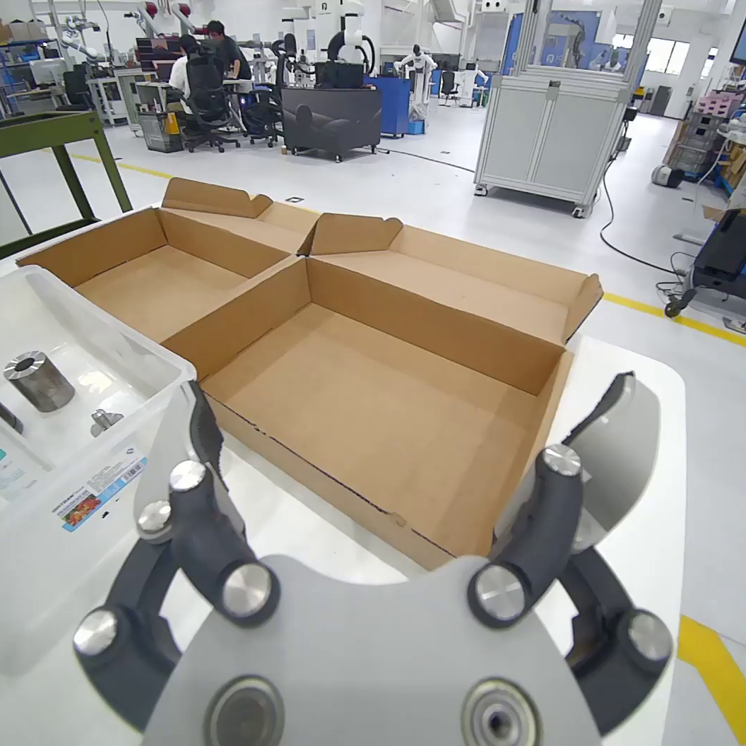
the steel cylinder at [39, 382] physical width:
3.9 cm
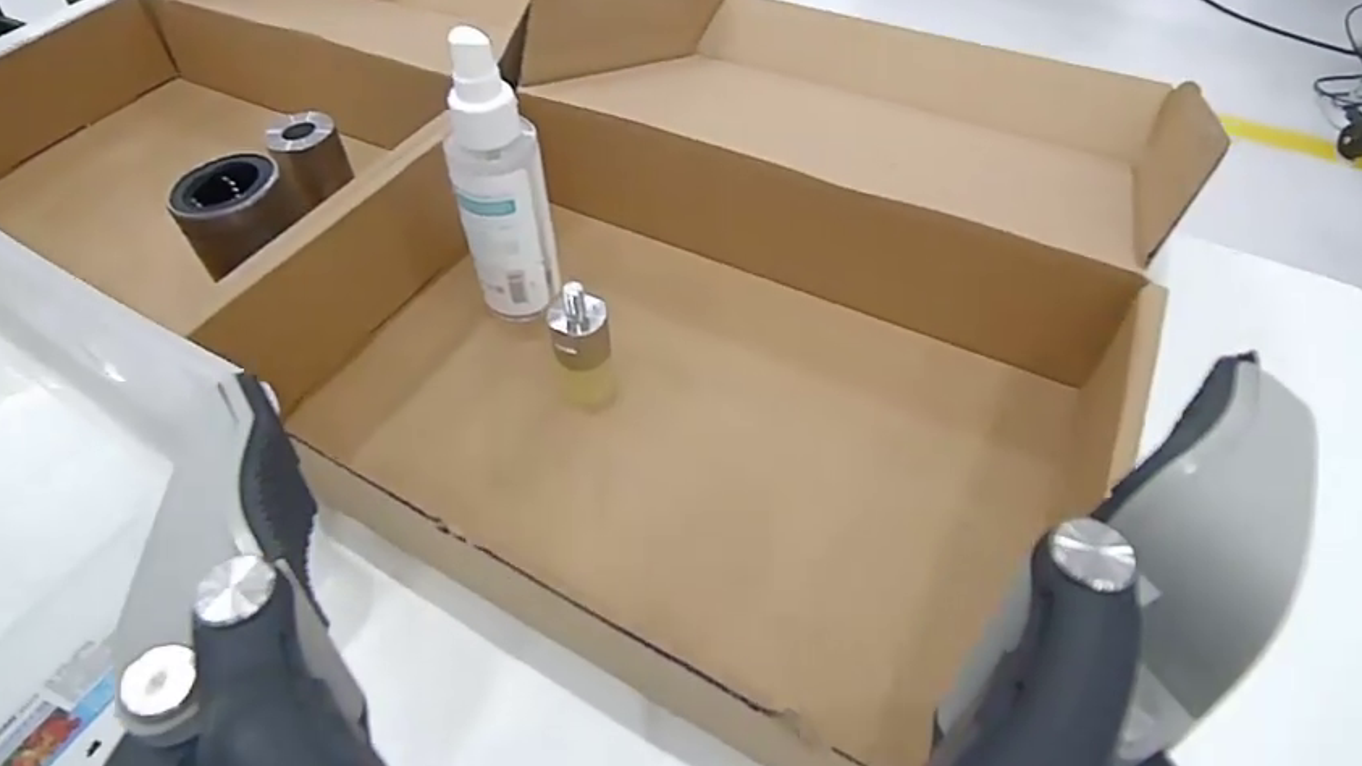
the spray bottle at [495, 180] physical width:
3.9 cm
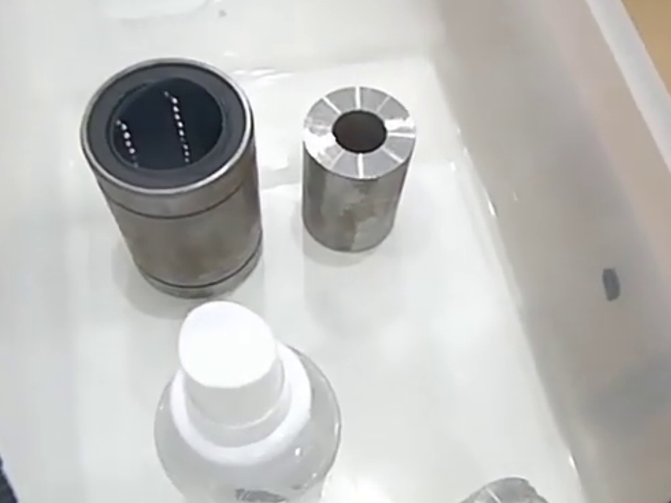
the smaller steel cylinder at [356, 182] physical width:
3.5 cm
